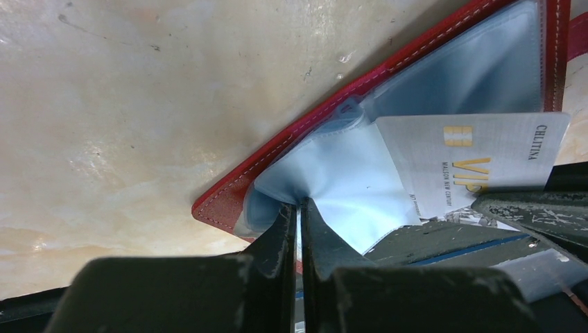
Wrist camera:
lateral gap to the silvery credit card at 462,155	right by 0.059 m
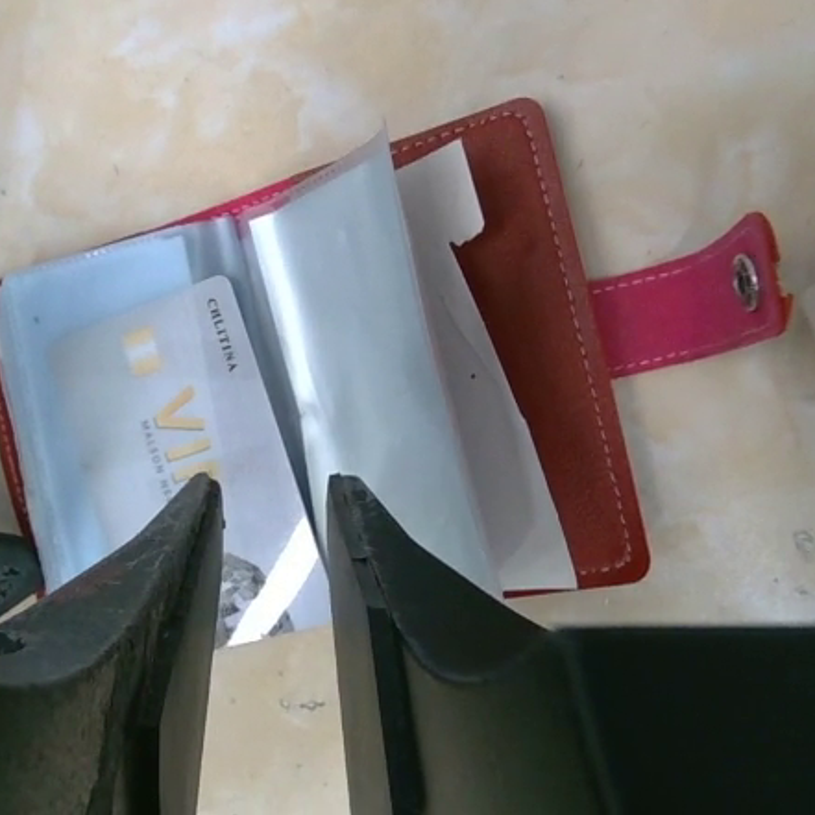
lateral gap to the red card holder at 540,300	right by 0.055 m
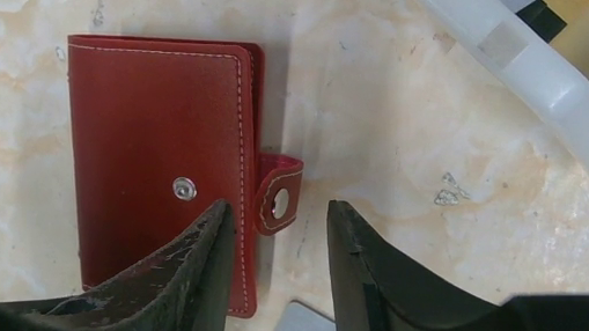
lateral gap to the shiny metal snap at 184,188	left by 0.035 m
